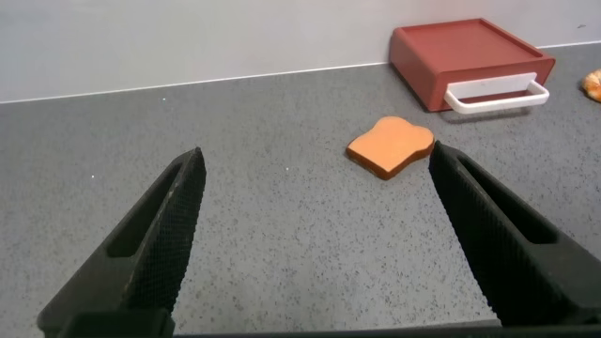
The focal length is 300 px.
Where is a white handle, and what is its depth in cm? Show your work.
Location: (518, 83)
Edge pixels: (445, 100), (544, 87)
Apparent size = √((544 - 445)² + (100 - 87)²) = 100 px
Real size ≈ 15.7 cm
Depth = focal length × real size / apparent size = 300 × 15.7 / 100 = 47.1 cm
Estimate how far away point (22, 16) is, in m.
0.600
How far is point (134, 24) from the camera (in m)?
0.620
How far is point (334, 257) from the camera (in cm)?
34.6
